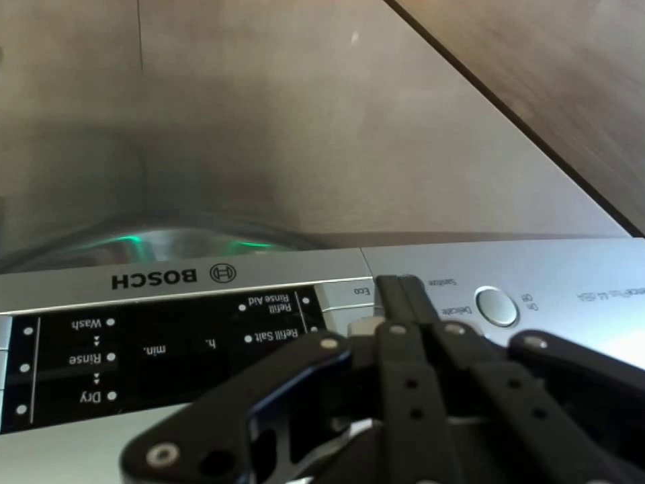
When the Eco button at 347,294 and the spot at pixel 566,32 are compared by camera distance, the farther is the spot at pixel 566,32.
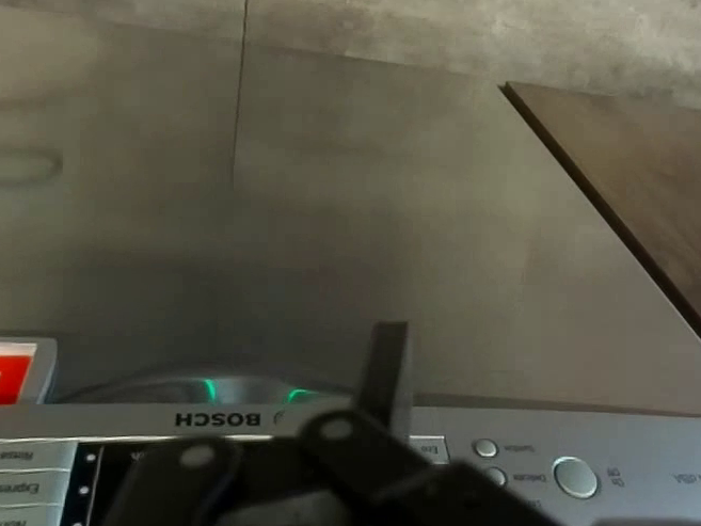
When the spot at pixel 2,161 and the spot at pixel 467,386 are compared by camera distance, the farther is the spot at pixel 2,161.
